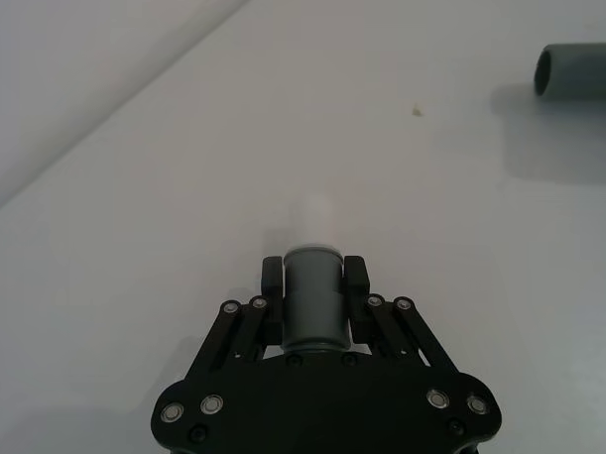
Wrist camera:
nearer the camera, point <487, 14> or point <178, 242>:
Point <178, 242>
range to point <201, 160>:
21.6 centimeters
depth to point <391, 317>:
14.1 centimeters
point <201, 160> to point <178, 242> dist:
5.3 centimeters
